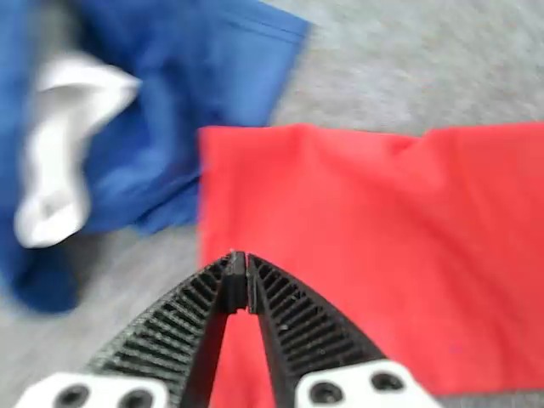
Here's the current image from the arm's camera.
| the white cloth at [60, 152] ↔ the red shirt at [382, 238] distance | 0.17 m |
| farther from camera (the red shirt at [382, 238] vs the white cloth at [60, 152]) | the red shirt |
| point [261, 69] to point [301, 263] straight line | 0.12 m |
| estimated 3D distance, point [419, 150] to point [522, 44] | 0.09 m |
